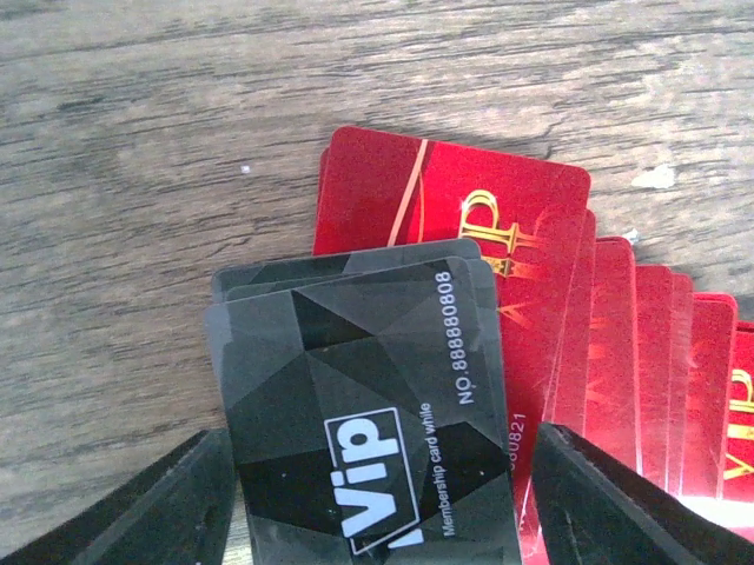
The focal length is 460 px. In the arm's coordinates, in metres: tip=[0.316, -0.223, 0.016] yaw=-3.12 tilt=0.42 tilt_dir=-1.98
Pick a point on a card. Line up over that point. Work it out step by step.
Card: at (370, 456)
Spot straight below the gripper: (384, 454)
Error right in the image ≈ -0.003 m
Error up in the image ≈ 0.000 m
Image right, in the arm's axes = (cos(yaw), sin(yaw)) = (cos(-3.12), sin(-3.12)) = (-1.000, -0.022)
Image up, in the arm's axes = (-sin(yaw), cos(yaw)) = (0.022, -1.000)
Move = error right · image right + error up · image up = -0.003 · (-1.000, -0.022) + 0.000 · (0.022, -1.000) = (0.003, 0.000) m
Target = tip + move = (0.316, -0.223) + (0.003, 0.000) = (0.319, -0.223) m
Length of the move = √(0.003² + 0.000²) = 0.003 m
Already lined up (within 0.02 m)? 0.003 < 0.02, so yes
